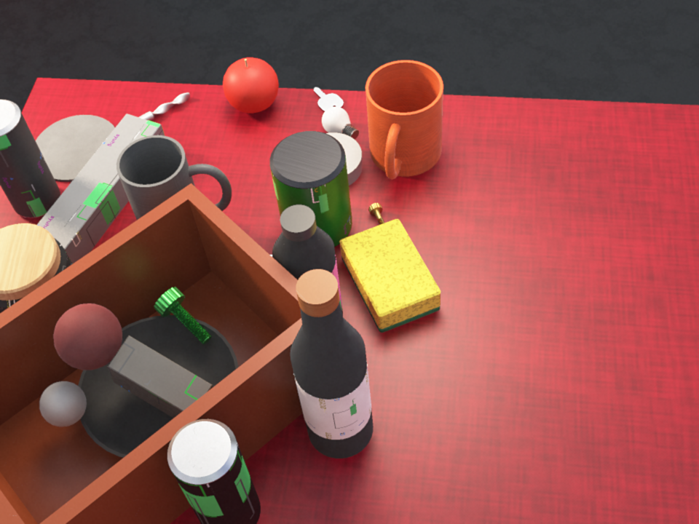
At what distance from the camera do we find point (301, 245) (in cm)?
80.2

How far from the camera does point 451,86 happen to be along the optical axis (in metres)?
2.320

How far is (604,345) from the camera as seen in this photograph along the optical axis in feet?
2.887

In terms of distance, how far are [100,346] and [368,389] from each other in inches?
8.91

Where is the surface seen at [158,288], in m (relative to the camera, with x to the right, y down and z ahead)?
(-0.187, 0.026, 0.911)

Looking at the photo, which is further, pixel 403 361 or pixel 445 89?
pixel 445 89

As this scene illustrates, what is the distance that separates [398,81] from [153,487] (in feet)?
1.652

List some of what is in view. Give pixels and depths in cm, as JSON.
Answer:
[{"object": "bolt", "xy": [174, 306], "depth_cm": 88.0}, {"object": "ball", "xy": [62, 404], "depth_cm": 80.4}]

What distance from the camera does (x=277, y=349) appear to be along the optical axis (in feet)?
2.497

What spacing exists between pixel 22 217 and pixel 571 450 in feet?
2.060

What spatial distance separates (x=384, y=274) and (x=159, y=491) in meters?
0.297

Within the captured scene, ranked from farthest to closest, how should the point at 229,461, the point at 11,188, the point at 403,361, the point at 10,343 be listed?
the point at 11,188 → the point at 403,361 → the point at 10,343 → the point at 229,461

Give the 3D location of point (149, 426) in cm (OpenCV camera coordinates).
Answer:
(-18.4, 15.1, 85.3)

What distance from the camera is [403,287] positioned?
0.894 metres

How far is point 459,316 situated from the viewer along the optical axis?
0.909 metres

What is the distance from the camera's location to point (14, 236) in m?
0.875

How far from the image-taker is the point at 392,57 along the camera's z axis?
2397mm

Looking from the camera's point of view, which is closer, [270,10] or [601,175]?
[601,175]
